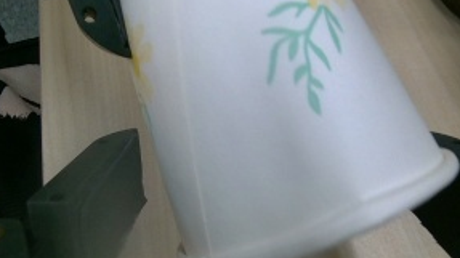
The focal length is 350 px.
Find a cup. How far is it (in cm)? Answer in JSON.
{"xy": [298, 153], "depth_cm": 5.8}
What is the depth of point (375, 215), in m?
0.055
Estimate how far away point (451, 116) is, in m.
0.156
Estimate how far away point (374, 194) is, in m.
0.056
